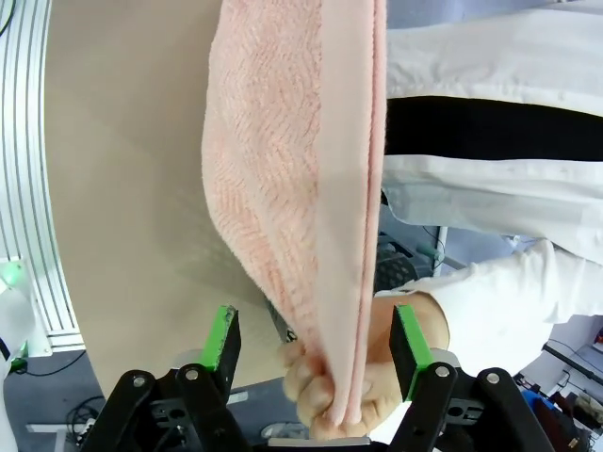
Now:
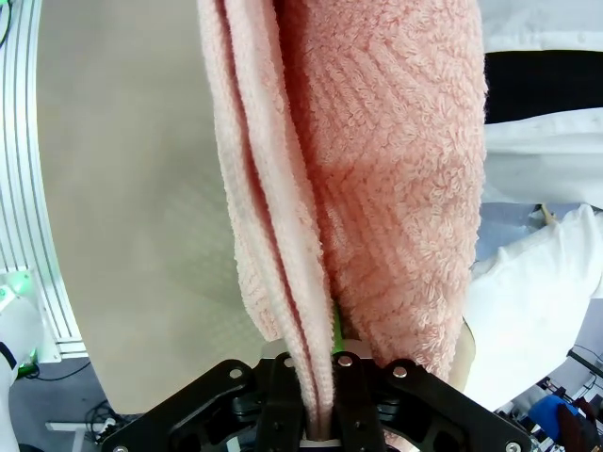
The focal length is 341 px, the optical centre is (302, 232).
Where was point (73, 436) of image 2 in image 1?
[54, 438]
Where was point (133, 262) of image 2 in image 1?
[135, 249]
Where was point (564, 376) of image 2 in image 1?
[538, 373]
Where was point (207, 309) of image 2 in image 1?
[206, 296]
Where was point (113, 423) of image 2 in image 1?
[94, 423]
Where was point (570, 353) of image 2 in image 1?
[545, 347]
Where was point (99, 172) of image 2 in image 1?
[105, 159]
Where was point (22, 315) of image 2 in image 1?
[14, 307]
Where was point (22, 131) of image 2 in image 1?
[20, 118]
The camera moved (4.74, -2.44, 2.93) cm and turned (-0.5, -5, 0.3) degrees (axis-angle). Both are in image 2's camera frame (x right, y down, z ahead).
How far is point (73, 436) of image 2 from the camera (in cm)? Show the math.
Same point in image 1: (54, 438)
Lens distortion: too large to triangulate
Estimated depth ≈ 147.3 cm
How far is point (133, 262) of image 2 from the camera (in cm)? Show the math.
Same point in image 1: (135, 249)
Lens distortion: too large to triangulate
Estimated depth ≈ 51.3 cm
